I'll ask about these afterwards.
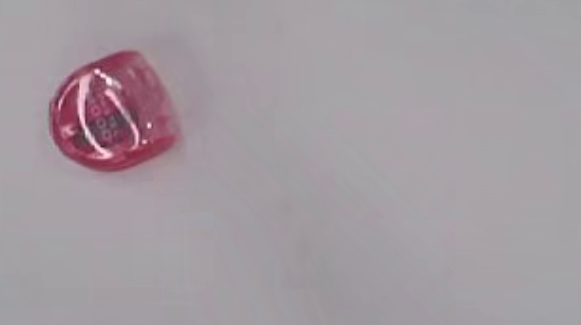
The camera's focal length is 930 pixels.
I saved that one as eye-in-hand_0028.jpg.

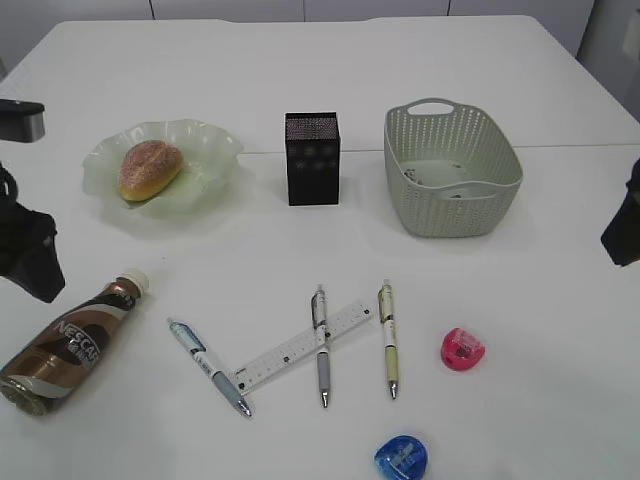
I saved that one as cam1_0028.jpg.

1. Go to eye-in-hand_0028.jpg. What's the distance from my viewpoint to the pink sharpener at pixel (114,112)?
31.8 cm
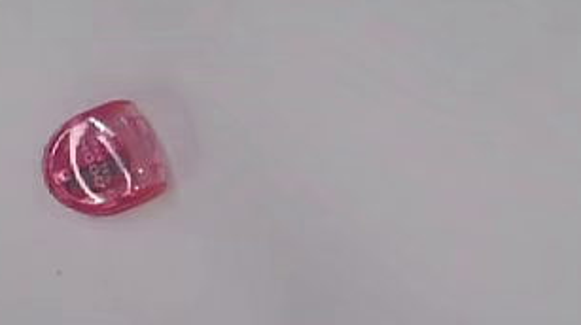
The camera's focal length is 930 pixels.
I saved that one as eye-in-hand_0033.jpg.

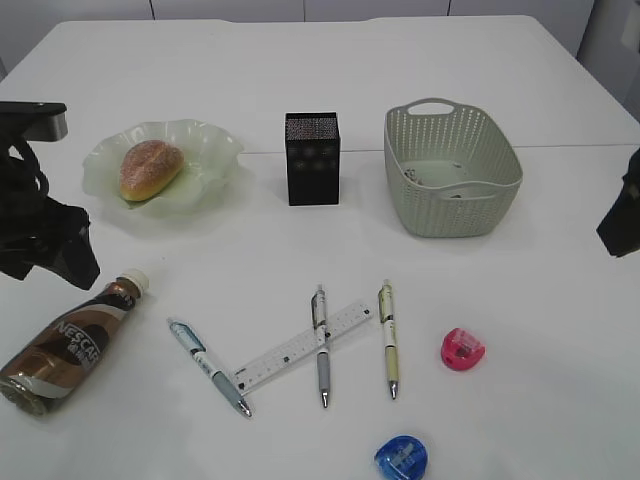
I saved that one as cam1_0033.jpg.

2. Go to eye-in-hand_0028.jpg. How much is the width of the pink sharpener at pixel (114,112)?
4.3 cm
